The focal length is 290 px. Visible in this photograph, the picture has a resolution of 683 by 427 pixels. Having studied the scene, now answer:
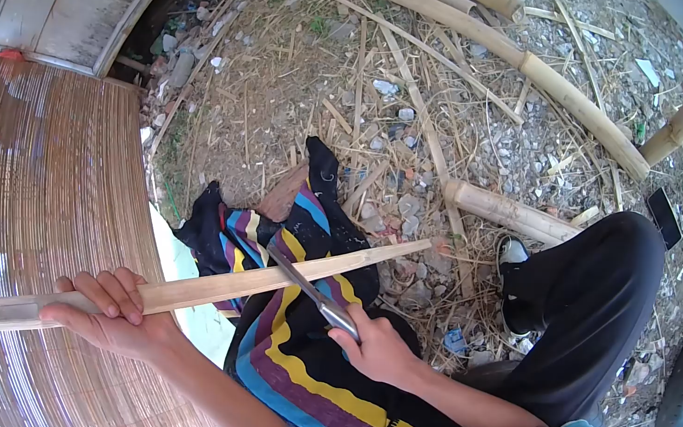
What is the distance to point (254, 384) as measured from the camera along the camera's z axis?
0.36m

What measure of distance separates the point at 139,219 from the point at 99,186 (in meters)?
0.28

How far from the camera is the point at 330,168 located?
0.84 metres

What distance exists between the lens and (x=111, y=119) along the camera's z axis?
3.726ft

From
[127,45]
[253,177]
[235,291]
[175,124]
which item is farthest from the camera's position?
[127,45]

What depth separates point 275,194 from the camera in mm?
941

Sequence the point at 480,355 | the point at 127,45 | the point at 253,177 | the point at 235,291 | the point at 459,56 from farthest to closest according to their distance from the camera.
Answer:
the point at 127,45 > the point at 253,177 > the point at 459,56 > the point at 480,355 > the point at 235,291

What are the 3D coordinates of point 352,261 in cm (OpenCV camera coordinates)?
(1.9, 7.7, 45.4)

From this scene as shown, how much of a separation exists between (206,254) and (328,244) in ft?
1.82

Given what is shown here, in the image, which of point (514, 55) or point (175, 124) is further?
point (175, 124)

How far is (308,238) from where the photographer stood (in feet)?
2.74

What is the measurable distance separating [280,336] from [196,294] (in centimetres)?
26.9

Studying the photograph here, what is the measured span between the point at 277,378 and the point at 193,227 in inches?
34.53

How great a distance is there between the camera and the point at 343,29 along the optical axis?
0.91m

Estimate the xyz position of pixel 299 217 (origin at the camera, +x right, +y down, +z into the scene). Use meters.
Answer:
(-0.127, 0.012, 0.860)

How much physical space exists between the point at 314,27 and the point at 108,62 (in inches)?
53.24

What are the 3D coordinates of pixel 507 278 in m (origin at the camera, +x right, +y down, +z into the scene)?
(0.395, 0.148, 0.579)

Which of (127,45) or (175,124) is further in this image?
(127,45)

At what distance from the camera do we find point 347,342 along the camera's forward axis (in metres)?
0.34

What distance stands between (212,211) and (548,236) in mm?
1144

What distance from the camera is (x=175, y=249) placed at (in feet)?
4.08

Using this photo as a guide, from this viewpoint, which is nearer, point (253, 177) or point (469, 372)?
point (469, 372)

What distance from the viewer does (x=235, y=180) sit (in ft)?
3.62
